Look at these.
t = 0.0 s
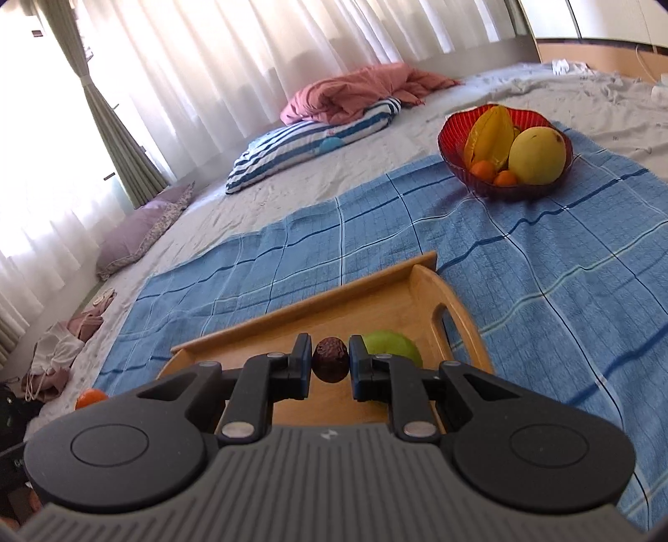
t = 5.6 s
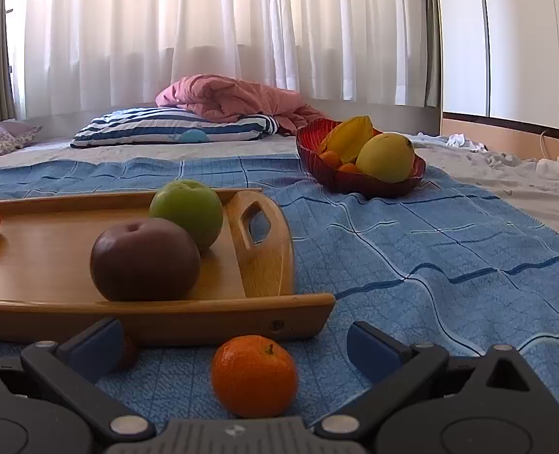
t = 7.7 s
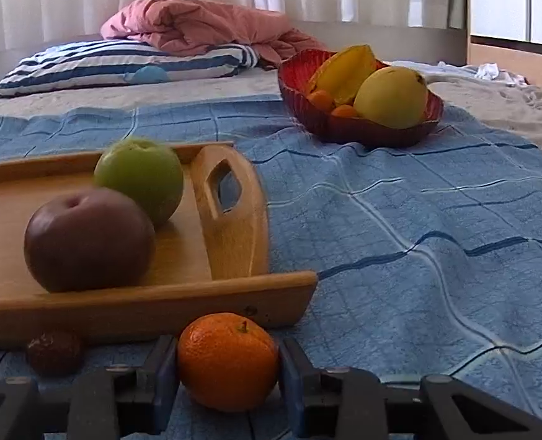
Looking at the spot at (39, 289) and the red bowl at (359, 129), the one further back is the red bowl at (359, 129).
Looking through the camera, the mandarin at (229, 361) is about 12.7 centimeters away.
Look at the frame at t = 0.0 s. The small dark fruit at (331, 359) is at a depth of 12.0 centimeters.
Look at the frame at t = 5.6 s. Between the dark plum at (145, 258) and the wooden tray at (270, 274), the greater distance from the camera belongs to the wooden tray.
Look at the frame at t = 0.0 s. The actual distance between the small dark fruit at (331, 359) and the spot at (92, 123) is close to 197.2 centimeters.
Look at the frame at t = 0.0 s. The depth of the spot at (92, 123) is 124.8 centimeters.
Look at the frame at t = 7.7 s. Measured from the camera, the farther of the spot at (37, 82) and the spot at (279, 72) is the spot at (37, 82).
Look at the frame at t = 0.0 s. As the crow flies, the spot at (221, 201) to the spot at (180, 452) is 123.0 centimeters.
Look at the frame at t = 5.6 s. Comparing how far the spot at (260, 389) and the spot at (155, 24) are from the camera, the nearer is the spot at (260, 389).
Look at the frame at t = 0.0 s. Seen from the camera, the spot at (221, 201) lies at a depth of 116.9 centimeters.
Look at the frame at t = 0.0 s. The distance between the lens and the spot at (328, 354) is 12.1 centimeters.
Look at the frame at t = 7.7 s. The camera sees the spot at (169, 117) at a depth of 62.8 centimeters.
